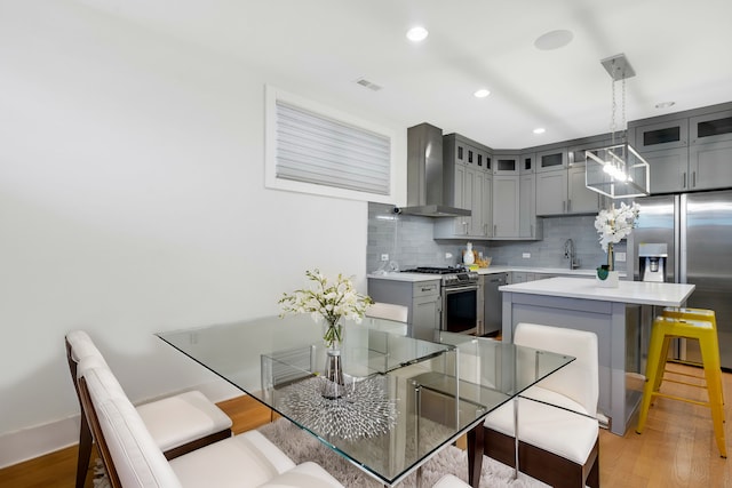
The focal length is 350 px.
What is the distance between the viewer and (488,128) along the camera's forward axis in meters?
4.37

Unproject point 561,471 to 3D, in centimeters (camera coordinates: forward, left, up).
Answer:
(132, -74, -86)

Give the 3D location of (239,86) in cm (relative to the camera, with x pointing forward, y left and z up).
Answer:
(286, 103, 129)

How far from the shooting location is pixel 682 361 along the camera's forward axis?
363 centimetres

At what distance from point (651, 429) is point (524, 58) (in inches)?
110

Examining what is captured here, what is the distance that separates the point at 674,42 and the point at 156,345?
4.29m

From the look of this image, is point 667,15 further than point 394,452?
Yes

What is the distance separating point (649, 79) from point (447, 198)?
2.26 m

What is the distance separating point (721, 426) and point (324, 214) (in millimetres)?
3172

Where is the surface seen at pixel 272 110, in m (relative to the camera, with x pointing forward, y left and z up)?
(3.06, 0.82, 1.17)

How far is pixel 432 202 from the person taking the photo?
174 inches

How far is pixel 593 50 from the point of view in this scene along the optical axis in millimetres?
2602

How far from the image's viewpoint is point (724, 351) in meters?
3.46

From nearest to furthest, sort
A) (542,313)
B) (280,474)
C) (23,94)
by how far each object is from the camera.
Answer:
1. (280,474)
2. (23,94)
3. (542,313)

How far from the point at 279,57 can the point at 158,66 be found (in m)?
0.87

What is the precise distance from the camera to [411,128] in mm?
4379

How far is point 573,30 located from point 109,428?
313 centimetres

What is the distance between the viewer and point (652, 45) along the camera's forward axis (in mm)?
2525

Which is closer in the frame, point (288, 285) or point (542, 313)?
point (542, 313)

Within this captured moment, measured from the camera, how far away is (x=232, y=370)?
1.56 metres

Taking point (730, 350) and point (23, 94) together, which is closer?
point (23, 94)

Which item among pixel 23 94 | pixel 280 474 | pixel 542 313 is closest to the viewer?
pixel 280 474

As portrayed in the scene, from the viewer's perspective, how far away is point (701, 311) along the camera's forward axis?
2.54m
